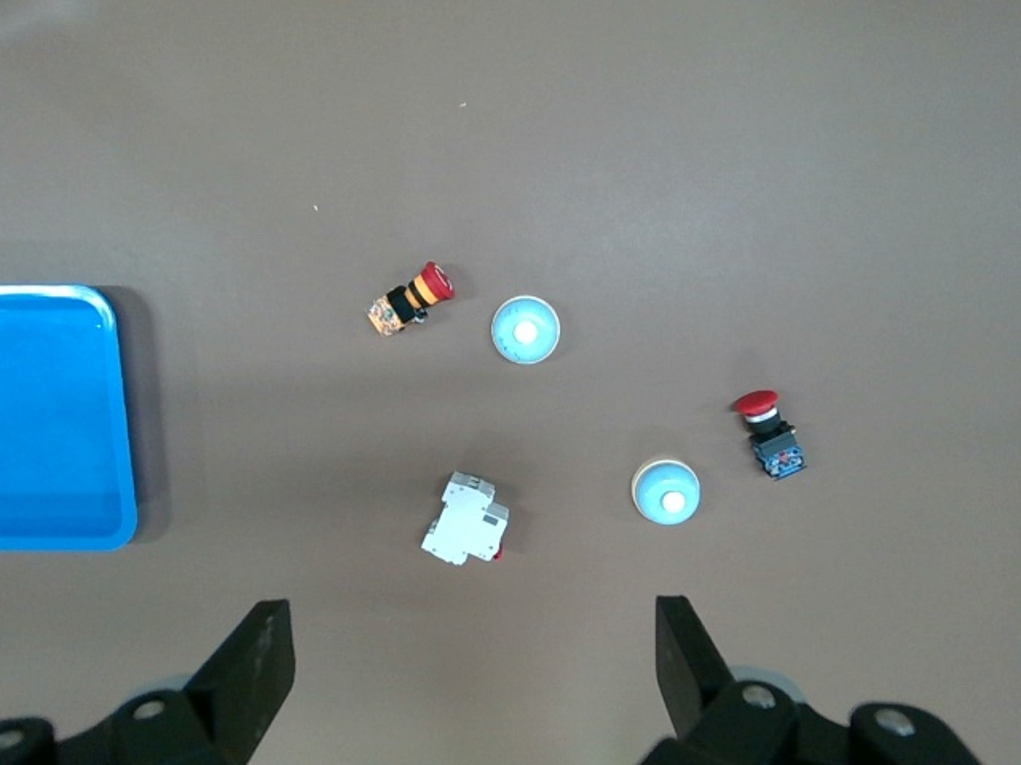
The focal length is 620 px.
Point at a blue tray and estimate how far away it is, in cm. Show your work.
Location: (66, 455)
Edges: (68, 286), (68, 550)
Size in the image = 550 - 286 = 264 px
Physical size ≈ 26.4 cm
Depth = focal length × physical size / size in the image = 620 × 26.4 / 264 = 62.0 cm
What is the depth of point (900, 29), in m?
0.528
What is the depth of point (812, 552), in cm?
60.3
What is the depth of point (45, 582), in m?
0.653
